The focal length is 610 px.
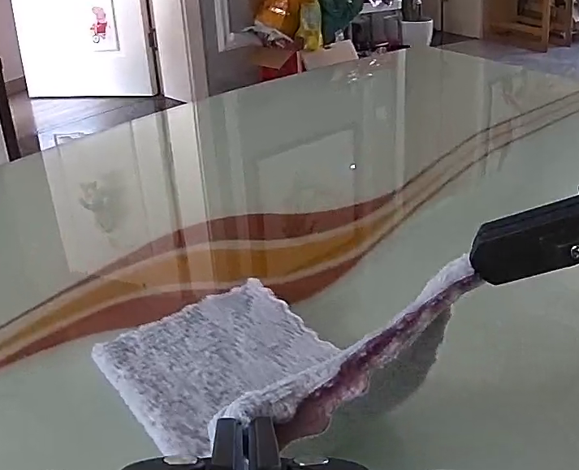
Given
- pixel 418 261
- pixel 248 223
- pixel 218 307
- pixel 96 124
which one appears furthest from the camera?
pixel 96 124

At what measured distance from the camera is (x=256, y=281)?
38.9 centimetres

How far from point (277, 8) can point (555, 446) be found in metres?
2.22

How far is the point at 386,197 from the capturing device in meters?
0.51

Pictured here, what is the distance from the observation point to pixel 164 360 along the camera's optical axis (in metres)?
0.33

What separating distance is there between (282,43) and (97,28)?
820 millimetres

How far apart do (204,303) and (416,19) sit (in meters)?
2.64

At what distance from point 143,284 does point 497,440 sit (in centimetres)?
25.1

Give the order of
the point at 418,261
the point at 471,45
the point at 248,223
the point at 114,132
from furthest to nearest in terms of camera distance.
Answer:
the point at 471,45
the point at 114,132
the point at 248,223
the point at 418,261

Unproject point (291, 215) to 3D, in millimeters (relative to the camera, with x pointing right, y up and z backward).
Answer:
(2, 15, -482)

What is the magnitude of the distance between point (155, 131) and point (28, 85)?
2.44 metres

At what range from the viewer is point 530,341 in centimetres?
33.7

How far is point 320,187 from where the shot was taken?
0.53 m

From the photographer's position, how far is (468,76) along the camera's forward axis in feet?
2.82

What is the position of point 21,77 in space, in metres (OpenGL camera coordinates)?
(-1.293, 0.797, -2.711)

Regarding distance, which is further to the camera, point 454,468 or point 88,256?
point 88,256

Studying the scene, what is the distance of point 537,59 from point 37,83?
2.58m

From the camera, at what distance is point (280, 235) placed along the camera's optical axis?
454mm

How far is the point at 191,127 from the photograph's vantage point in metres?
0.69

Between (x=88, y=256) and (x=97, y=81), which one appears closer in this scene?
(x=88, y=256)

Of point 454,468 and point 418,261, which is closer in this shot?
point 454,468

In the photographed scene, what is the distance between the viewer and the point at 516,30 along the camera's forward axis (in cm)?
336.1

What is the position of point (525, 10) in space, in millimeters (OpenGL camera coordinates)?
(1429, 1364, -3299)
